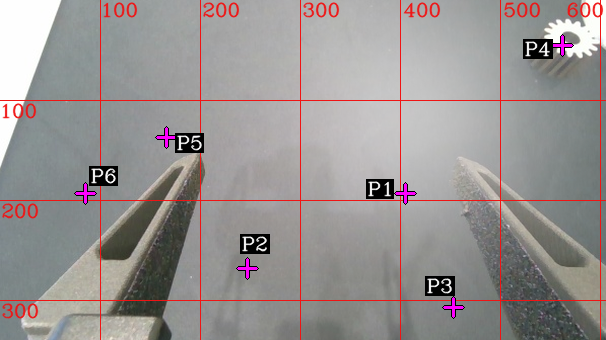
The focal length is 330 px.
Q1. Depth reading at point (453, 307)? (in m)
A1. 0.212 m.

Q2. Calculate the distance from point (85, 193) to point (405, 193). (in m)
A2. 0.237 m.

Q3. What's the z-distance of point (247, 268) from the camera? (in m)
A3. 0.222 m.

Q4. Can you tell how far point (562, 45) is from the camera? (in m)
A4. 0.271 m.

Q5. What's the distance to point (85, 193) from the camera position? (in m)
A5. 0.241 m.

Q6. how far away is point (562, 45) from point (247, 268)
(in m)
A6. 0.307 m.

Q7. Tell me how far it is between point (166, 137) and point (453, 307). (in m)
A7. 0.241 m.

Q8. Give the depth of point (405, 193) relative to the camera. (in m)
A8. 0.244 m.

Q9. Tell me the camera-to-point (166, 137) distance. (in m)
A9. 0.261 m.

